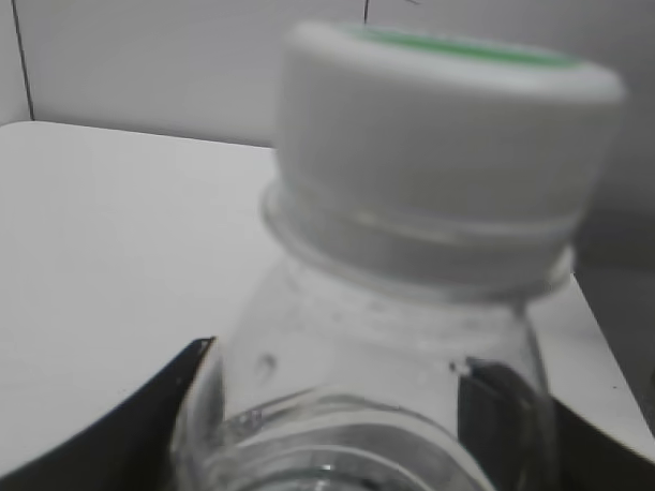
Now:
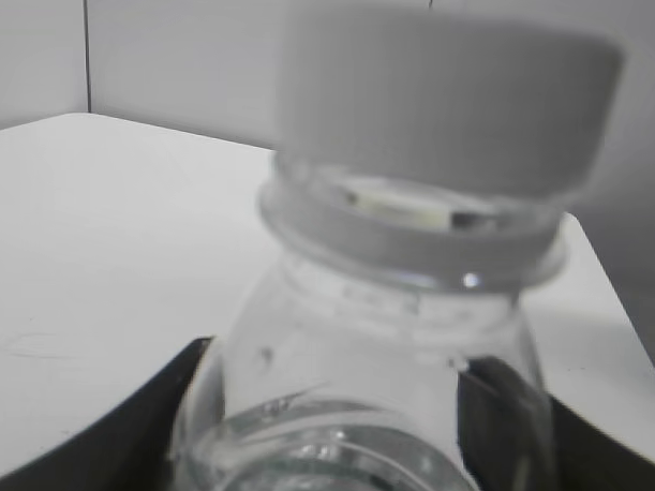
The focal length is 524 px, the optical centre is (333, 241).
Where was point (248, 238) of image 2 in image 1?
[212, 238]
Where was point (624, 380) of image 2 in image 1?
[583, 342]
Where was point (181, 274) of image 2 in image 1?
[147, 284]
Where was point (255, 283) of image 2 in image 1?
[222, 285]
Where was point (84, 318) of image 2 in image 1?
[50, 341]
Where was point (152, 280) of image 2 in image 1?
[118, 293]
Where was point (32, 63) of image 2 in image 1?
out of view
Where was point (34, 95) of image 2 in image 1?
out of view
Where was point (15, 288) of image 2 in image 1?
out of view
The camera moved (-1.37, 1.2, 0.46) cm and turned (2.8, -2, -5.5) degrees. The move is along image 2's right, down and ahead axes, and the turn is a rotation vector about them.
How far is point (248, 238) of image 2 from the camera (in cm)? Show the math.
Same point in image 1: (212, 238)
Lens distortion: small
Corrected for the turn = (212, 238) rotated by (-2.8, 2, 5.5) degrees = (231, 253)
Disparity in x = 231 - 248 = -17 px
Pixels from centre = 231 - 333 = -102 px
Depth = (focal length * move right - pixels from centre * move ahead) / disparity = (524 * (-1.37) - (-102) * 0.46) / (-17) = (-717.88 - (-46.92)) / (-17) = -670.96 / (-17) = 39.5 cm
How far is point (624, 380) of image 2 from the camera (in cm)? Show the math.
Same point in image 1: (583, 342)
Lens distortion: small
Corrected for the turn = (583, 342) rotated by (-2.8, 2, 5.5) degrees = (597, 396)
Disparity in x = 597 - 624 = -27 px
Pixels from centre = 597 - 333 = 264 px
Depth = (focal length * move right - pixels from centre * move ahead) / disparity = (524 * (-1.37) - 264 * 0.46) / (-27) = (-717.88 - 121.44) / (-27) = -839.32 / (-27) = 31.1 cm
